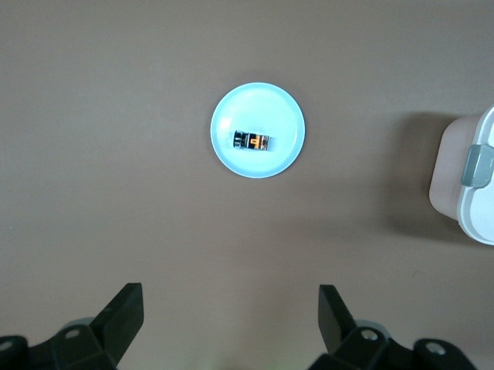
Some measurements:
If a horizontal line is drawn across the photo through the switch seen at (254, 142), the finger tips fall below it.
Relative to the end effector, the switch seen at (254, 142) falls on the right.
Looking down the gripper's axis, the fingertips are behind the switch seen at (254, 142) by 42.1 centimetres.
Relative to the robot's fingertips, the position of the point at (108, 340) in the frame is lower.
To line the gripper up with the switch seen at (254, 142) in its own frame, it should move 1.9 centimetres to the right and 11.4 centimetres up.
